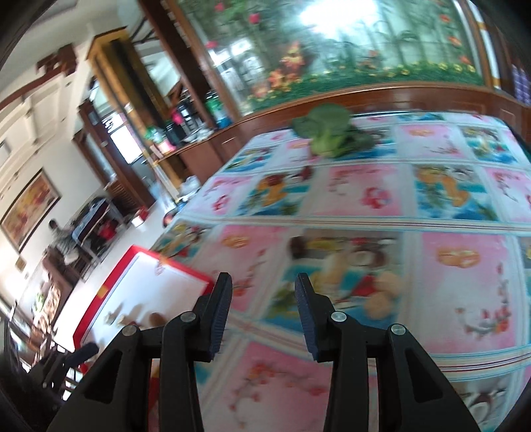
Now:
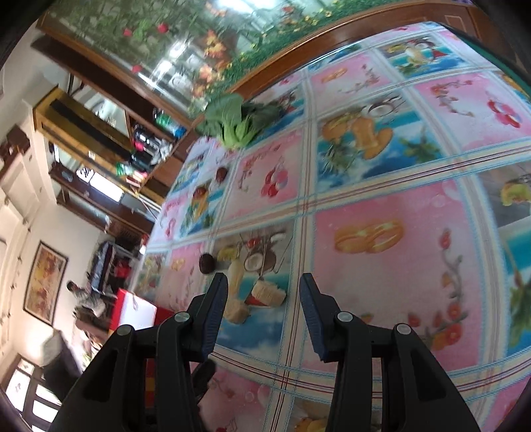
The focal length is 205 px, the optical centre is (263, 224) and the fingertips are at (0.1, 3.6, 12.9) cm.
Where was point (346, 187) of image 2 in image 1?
[442, 220]
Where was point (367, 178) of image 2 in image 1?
[456, 219]
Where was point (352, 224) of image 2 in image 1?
[448, 246]
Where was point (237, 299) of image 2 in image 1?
[342, 289]
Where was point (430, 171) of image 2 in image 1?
[492, 227]
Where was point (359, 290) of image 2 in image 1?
[455, 290]
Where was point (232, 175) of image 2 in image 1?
[320, 177]
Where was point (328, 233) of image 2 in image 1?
[431, 248]
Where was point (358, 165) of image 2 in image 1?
[449, 208]
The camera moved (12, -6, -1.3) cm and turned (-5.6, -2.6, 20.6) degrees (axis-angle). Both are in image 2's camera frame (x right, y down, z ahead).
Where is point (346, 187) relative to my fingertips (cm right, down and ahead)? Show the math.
Match in image 1: (442, 220)
Lens distortion: too large to triangulate
Estimated depth ≈ 16.5 cm
Right of the camera ≈ 7.2 cm
Down from the camera ≈ -3.2 cm
Offset = (right, down, depth) - fingertips = (7.2, -3.2, 16.5) - (0.1, 3.6, 12.9) = (7.1, -6.8, 3.6) cm
Is that point where the fingertips would close? no
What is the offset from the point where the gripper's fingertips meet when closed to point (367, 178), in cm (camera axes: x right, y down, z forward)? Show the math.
Match in image 1: (456, 219)
Lens distortion: too large to triangulate
Estimated depth ≈ 15.3 cm
Right of the camera ≈ 8.7 cm
Down from the camera ≈ -3.8 cm
Offset = (right, down, depth) - fingertips = (8.7, -3.8, 15.3) - (0.1, 3.6, 12.9) = (8.6, -7.4, 2.4) cm
Is that point where the fingertips would close? no
